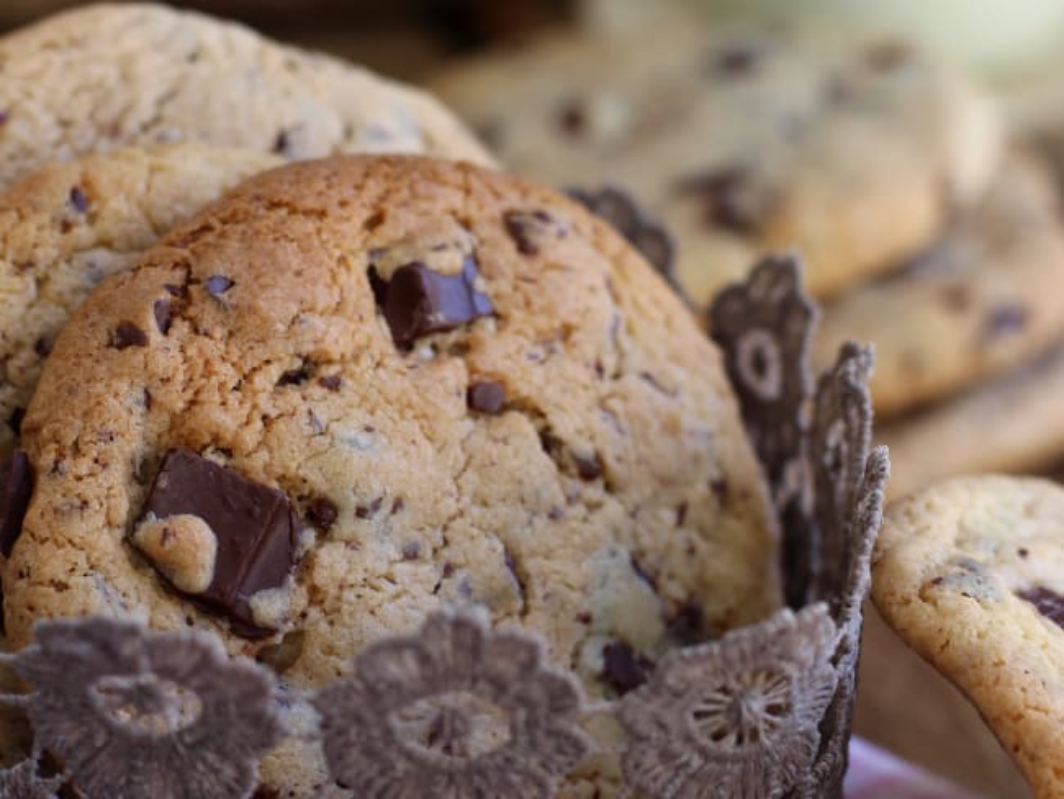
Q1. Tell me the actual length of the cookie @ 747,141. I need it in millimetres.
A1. 86 millimetres

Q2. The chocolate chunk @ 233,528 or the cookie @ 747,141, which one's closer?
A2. the chocolate chunk

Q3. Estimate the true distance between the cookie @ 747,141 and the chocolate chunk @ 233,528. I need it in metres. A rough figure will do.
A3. 0.15 metres

